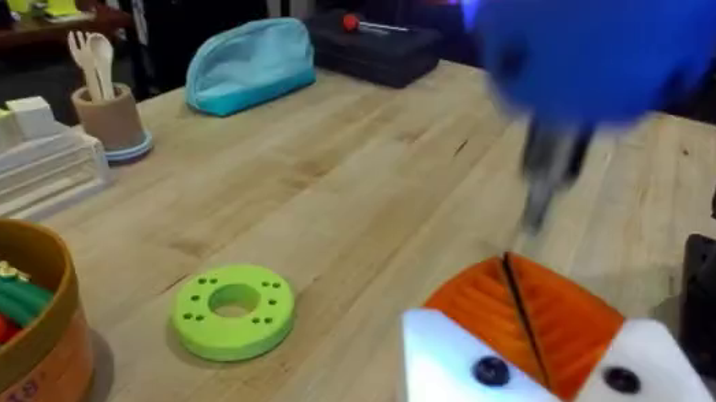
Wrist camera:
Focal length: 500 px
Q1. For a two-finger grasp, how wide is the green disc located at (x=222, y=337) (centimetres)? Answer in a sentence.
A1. Measured across, the green disc located at (x=222, y=337) comes to 8.5 cm.

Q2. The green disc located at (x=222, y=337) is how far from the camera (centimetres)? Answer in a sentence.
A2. Seen from the camera, the green disc located at (x=222, y=337) lies at a depth of 34.5 cm.

